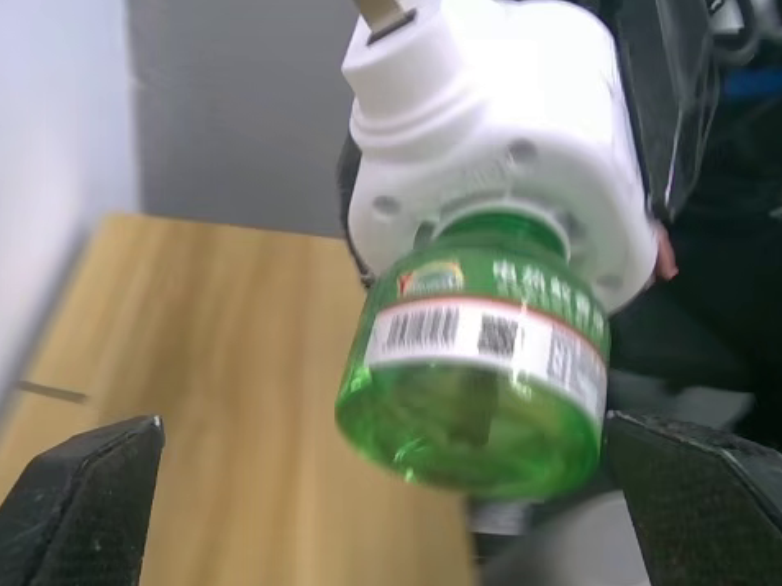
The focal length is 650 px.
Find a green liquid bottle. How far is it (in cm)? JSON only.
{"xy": [471, 373], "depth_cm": 8.9}
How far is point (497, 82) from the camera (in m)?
0.10
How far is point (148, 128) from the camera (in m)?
0.73
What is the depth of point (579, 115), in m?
0.10
